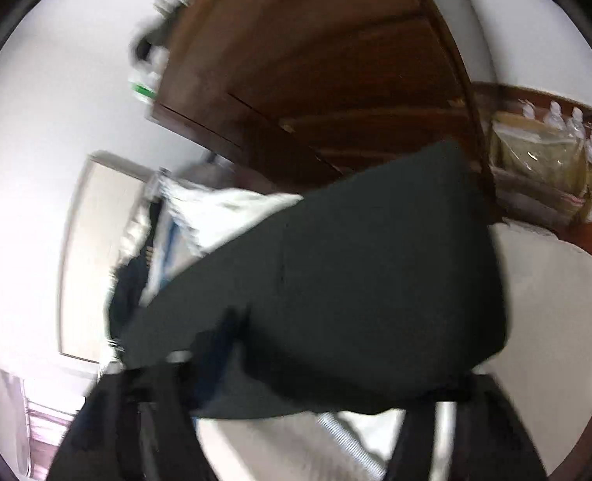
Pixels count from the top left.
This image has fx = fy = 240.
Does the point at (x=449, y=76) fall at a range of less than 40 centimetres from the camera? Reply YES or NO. YES
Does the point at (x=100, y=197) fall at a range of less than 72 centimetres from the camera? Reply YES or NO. NO
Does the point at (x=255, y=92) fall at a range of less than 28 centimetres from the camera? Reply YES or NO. NO
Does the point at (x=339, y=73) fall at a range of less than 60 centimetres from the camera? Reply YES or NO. YES
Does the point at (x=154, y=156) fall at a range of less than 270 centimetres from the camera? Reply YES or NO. YES
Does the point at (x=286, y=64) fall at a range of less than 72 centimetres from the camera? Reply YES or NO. YES
